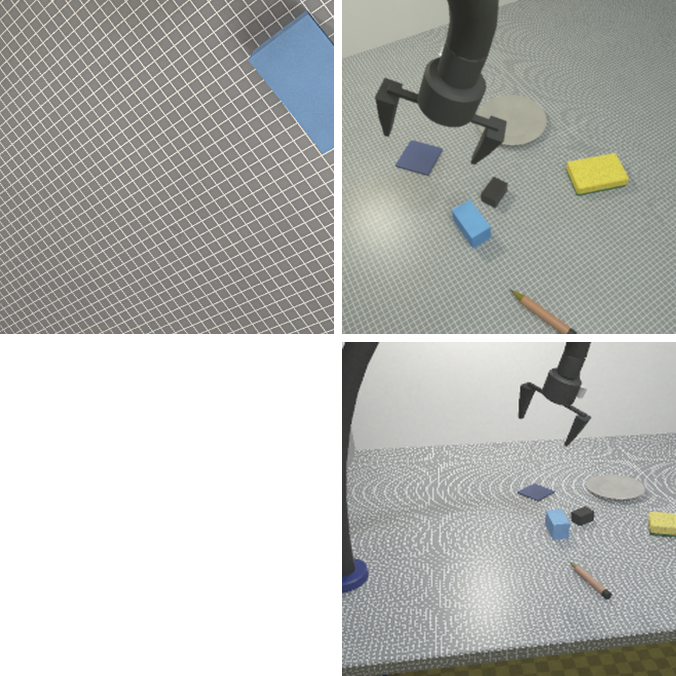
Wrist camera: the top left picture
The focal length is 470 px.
What's the camera depth reading for the point at <172, 323>? A rough figure will do. 39 cm.
Of the point at <250, 91> and the block @ <316, 83>, which lies nearer to the camera? The block @ <316, 83>.
Is the point at <280, 252> out past 50 cm from the camera? Nope.
Hey, which is nearer the camera, the point at <61, 41> or the point at <218, 317>? The point at <61, 41>.
Looking at this photo, what's the depth of the point at <99, 78>? A rough figure will do. 33 cm.
How far is the point at <286, 260> from where the picture was taken? A rough figure will do. 34 cm.
What distance separates the point at <286, 260> from the point at <172, 323>? A rough figure will do. 11 cm.
Please determine how far apart the block @ <316, 83> and the point at <280, 252> are. A rough figure will do. 14 cm.
